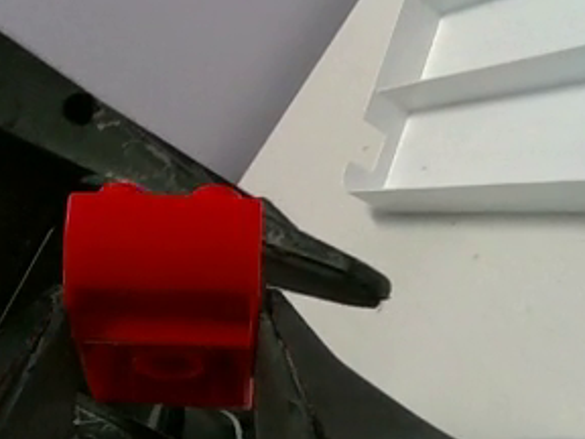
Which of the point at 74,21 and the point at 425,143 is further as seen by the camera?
the point at 74,21

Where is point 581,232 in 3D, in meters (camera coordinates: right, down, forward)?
(0.146, 0.007, 0.423)

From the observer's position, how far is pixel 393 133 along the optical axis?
57.8 cm

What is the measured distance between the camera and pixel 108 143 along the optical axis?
0.18 meters

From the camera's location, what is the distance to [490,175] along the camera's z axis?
19.34 inches

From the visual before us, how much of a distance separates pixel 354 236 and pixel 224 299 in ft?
1.50

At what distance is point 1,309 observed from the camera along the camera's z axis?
19.4 cm

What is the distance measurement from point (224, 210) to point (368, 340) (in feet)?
1.33

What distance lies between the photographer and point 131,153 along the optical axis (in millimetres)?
178

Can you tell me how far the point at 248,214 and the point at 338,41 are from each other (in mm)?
620

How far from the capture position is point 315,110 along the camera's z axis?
0.71 m

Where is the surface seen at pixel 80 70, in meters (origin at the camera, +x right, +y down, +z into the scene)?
(-0.195, -0.137, 0.715)

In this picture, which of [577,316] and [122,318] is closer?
[122,318]

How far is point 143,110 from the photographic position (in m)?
0.75

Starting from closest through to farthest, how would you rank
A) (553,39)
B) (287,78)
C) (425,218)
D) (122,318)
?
(122,318), (553,39), (425,218), (287,78)

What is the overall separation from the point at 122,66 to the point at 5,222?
55.9 centimetres

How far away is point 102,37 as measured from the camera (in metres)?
0.71

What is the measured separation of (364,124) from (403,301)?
14.8cm

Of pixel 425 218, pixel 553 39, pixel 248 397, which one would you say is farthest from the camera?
pixel 425 218

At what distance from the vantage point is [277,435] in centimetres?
10.2

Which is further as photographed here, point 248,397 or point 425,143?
point 425,143

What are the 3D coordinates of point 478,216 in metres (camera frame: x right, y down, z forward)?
(0.109, -0.002, 0.489)
